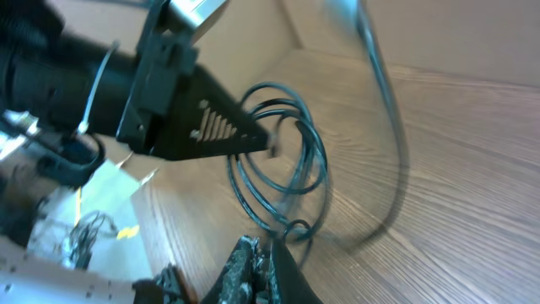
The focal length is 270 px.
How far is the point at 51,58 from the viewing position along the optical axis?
147 millimetres

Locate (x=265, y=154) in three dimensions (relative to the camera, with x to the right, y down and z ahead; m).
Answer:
(-0.006, 0.009, 0.735)

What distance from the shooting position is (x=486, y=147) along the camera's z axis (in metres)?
0.471

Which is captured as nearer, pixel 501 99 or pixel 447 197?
pixel 447 197

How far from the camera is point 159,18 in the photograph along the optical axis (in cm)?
16.9

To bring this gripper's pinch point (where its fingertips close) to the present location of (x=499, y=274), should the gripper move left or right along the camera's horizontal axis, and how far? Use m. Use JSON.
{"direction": "right", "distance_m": 0.305}

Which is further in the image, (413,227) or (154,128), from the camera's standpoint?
(413,227)

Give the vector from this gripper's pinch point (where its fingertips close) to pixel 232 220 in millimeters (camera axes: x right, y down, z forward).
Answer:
(-82, 129, 545)

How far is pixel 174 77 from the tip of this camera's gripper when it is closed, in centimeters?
10.9

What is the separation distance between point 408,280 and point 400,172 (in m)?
0.195

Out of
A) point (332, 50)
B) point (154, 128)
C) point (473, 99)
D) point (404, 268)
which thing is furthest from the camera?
point (332, 50)

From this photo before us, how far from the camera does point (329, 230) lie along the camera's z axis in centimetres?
50.9

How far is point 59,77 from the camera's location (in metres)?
0.148

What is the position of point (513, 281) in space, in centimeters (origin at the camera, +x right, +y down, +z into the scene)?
(31.4, 16.7, 34.7)

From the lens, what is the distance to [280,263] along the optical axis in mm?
72

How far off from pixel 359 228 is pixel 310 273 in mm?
115

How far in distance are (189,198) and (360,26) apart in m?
0.662

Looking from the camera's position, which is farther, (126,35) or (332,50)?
(332,50)

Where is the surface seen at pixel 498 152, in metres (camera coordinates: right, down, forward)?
(0.389, 0.003, 0.457)

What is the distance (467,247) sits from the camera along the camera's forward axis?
1.285 feet

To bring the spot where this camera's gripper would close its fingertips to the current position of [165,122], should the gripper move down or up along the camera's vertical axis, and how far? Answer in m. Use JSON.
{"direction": "up", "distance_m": 0.052}

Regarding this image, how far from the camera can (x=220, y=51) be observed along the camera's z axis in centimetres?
93.2

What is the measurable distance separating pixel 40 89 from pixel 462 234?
0.513 m

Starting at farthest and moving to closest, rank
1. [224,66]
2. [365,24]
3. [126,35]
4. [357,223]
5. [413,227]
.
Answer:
[224,66] > [126,35] > [365,24] > [357,223] > [413,227]

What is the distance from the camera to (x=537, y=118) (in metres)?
0.462

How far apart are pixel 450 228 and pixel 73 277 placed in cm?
53.7

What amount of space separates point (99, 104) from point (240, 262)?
0.131 metres
